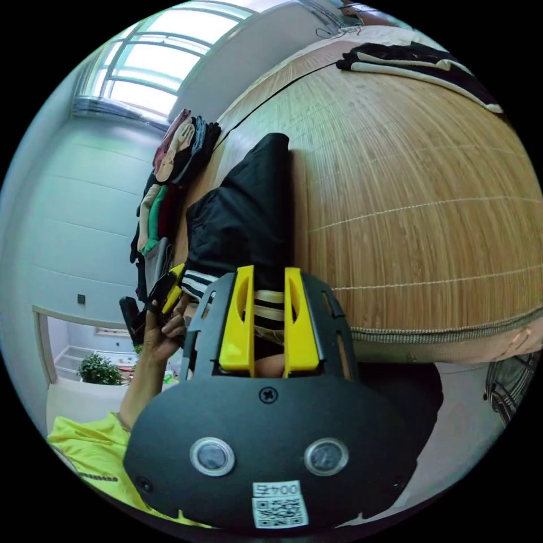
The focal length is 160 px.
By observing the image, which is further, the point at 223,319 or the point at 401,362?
the point at 401,362

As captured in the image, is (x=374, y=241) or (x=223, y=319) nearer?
(x=223, y=319)

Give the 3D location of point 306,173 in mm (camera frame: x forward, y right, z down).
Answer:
(198, 48, -146)

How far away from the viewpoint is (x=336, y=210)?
0.521 ft

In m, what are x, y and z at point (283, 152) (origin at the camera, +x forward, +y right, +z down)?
(0.206, 0.016, -0.195)

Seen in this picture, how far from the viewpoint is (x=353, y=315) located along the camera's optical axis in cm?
13.1

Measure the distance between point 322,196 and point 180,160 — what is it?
85.6 cm

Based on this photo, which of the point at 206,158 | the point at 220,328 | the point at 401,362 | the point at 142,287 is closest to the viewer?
the point at 220,328

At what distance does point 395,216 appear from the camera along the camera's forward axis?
0.376 ft

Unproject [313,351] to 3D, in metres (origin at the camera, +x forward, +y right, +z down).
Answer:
(0.065, 0.018, 0.034)

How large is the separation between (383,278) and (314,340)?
9.5 cm

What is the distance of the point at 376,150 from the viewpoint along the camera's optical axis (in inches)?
5.07

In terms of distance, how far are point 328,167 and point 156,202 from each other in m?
0.95

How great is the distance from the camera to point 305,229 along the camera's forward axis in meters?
0.18

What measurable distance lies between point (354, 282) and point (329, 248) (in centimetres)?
4.6

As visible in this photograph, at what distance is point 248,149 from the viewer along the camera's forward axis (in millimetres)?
363

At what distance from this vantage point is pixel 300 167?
20.9 cm

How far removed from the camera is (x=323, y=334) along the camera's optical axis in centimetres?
7.2

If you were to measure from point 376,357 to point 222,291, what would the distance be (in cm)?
14.3

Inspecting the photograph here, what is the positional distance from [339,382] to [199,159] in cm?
94.9

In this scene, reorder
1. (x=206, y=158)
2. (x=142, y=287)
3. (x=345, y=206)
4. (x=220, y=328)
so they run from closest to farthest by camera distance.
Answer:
(x=220, y=328) → (x=345, y=206) → (x=206, y=158) → (x=142, y=287)

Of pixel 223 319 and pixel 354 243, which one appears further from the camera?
pixel 354 243

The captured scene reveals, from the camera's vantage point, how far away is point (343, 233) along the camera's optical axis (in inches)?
5.92
